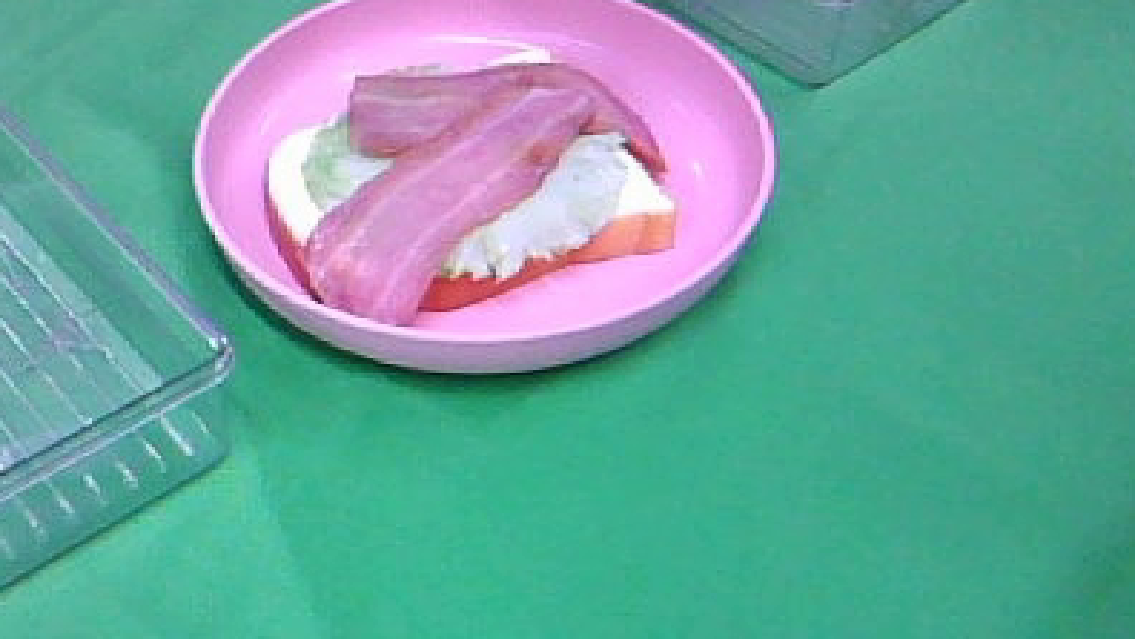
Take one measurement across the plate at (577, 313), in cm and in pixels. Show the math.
Real size ≈ 20.8 cm
Opposite edges: (196, 173), (772, 173)
Apparent size = 772 - 196 = 576 px
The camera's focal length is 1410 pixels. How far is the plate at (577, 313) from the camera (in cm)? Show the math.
Depth = focal length × real size / apparent size = 1410 × 20.8 / 576 = 50.9 cm
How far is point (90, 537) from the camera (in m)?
0.444
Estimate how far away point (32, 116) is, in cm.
58.9
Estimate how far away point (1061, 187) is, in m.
0.535
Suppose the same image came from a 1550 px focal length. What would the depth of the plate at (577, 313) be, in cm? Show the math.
Depth = focal length × real size / apparent size = 1550 × 20.8 / 576 = 56.0 cm
